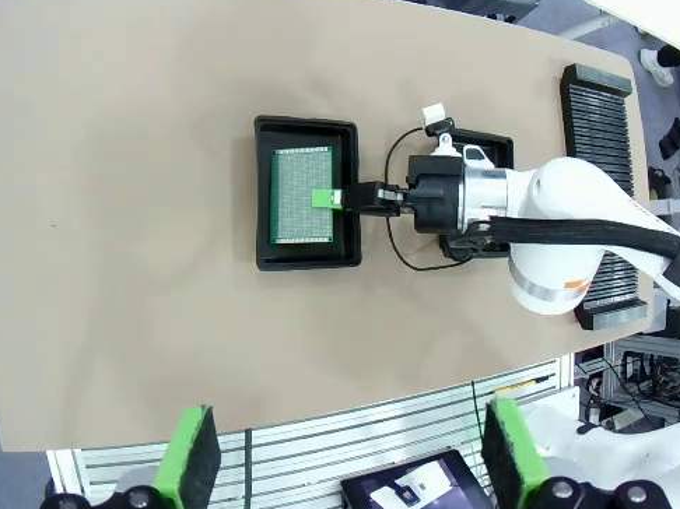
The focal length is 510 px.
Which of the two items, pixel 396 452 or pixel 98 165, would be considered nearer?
pixel 98 165

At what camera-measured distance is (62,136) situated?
0.53 m

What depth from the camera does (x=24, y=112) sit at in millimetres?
513

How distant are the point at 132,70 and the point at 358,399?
53.1 centimetres

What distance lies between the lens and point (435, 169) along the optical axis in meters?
0.56

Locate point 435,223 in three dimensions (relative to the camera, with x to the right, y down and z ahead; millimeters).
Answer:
(109, -36, 566)

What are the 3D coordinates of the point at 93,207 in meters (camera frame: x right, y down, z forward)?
(-0.294, -0.056, 0.552)

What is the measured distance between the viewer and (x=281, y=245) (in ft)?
2.11

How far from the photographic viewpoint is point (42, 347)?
1.732 ft

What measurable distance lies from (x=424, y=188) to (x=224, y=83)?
287 mm

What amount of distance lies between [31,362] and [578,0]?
2.62 metres

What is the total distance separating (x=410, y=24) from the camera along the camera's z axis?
0.71 m

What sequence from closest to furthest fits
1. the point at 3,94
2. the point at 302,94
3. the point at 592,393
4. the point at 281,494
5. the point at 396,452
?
the point at 3,94 < the point at 302,94 < the point at 281,494 < the point at 396,452 < the point at 592,393

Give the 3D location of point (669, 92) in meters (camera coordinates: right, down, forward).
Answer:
(1.967, -0.975, 2.465)

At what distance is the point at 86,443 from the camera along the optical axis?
54.6cm

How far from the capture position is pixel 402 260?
2.334ft

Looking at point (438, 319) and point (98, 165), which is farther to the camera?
point (438, 319)

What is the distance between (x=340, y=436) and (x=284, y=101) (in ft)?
1.81

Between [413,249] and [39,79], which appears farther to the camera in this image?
[413,249]

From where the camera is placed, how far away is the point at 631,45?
7.507 feet

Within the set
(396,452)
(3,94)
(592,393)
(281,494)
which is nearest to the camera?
(3,94)

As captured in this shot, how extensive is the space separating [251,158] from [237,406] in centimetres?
31.7

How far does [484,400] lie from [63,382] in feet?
2.45
